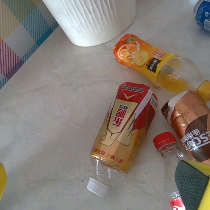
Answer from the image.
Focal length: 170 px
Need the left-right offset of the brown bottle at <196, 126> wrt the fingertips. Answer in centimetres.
From here, 13.7 centimetres to the right.
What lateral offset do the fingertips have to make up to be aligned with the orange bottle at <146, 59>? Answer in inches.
Maybe 4.1 inches to the right.
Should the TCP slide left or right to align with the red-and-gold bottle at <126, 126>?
Right.
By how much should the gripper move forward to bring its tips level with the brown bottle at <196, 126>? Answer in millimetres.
Around 117 millimetres to go.
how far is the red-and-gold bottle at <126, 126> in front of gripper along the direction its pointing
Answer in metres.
Roughly 0.144 metres ahead of the tips.
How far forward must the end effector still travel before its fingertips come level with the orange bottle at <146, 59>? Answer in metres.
0.249 metres or so.
